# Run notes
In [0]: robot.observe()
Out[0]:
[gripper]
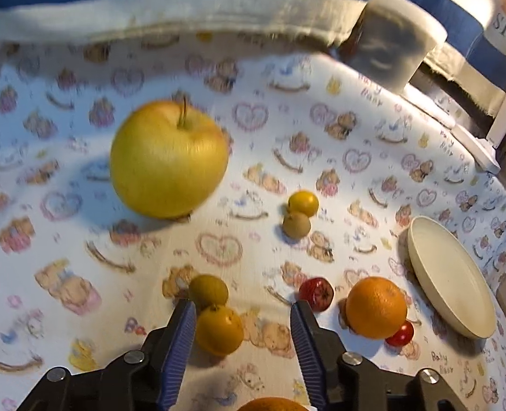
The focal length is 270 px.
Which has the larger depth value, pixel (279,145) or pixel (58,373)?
pixel (279,145)
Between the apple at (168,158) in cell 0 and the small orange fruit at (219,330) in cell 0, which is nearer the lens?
The small orange fruit is closest.
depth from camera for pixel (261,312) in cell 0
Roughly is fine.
It's about 17 centimeters away.
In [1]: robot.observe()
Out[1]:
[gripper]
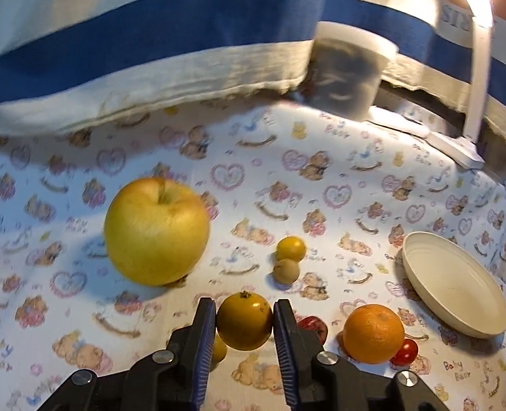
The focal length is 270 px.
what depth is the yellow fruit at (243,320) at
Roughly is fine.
Maybe 11 centimeters.
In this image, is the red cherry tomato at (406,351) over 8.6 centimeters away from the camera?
yes
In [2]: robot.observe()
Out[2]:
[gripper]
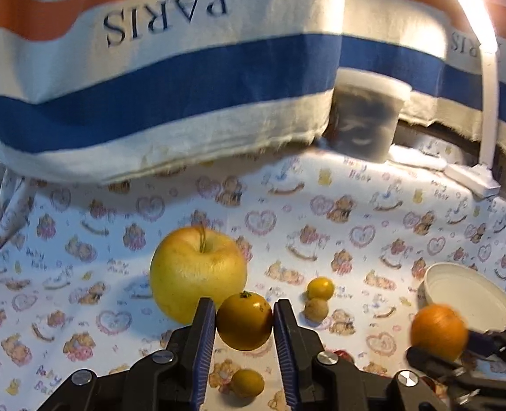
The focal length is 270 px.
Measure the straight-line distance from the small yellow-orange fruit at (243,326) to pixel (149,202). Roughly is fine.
Around 23 centimeters.
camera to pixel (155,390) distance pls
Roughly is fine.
6 centimeters from the camera.
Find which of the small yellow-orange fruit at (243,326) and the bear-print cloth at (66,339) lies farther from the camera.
My answer is the bear-print cloth.
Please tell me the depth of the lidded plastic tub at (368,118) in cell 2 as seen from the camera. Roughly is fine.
About 29 centimeters from the camera.
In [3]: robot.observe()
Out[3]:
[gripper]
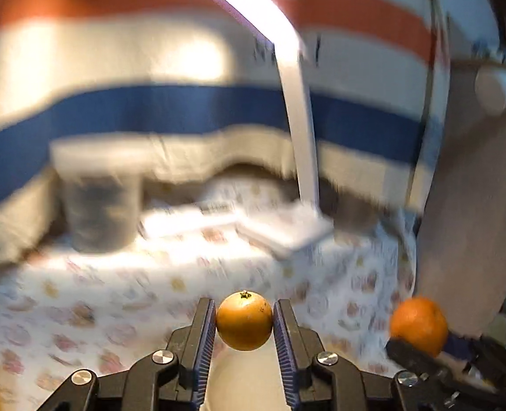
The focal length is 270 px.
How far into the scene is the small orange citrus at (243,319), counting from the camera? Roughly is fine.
I'd estimate 11 centimeters.
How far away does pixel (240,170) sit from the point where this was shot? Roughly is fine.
I'd say 39 centimeters.
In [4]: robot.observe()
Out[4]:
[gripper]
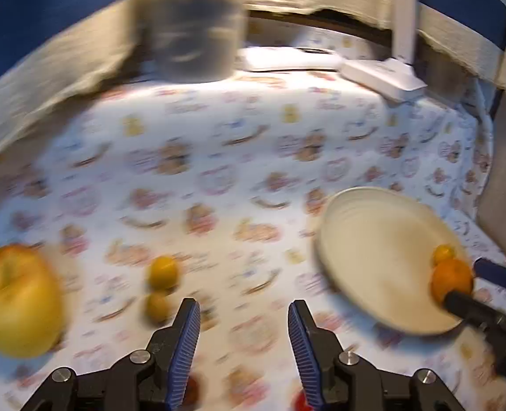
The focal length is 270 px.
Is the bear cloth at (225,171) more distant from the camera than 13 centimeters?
yes
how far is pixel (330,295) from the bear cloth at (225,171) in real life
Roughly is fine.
Looks like 15 centimeters.
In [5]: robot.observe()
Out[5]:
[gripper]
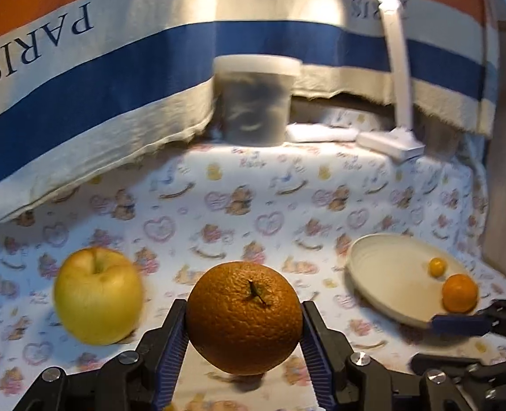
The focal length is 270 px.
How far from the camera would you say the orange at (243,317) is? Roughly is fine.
Depth: 9 centimeters.
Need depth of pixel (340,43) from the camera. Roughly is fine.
Estimated at 32 centimeters.
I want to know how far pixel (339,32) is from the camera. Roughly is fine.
I'd estimate 31 centimeters.
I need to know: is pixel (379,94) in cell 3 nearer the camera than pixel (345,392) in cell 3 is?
no
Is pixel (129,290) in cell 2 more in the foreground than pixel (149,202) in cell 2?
yes
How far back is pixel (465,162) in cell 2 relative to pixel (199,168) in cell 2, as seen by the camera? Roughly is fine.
10 centimeters, approximately.
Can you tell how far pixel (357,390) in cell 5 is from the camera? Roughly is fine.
Close to 6 centimeters.
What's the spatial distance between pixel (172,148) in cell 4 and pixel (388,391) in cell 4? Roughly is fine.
They're about 21 centimeters apart.
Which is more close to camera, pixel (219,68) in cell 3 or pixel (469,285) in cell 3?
That would be pixel (219,68) in cell 3.
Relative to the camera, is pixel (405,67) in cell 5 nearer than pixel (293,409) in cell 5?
no
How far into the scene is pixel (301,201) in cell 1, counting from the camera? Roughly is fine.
Roughly 31 centimeters from the viewpoint.
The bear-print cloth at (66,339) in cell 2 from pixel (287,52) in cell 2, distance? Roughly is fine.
About 33 centimeters apart.
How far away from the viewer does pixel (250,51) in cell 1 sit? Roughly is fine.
The camera is 20 centimeters from pixel (250,51) in cell 1.
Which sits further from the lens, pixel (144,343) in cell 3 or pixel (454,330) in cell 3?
Pixel (454,330) in cell 3 lies farther out.
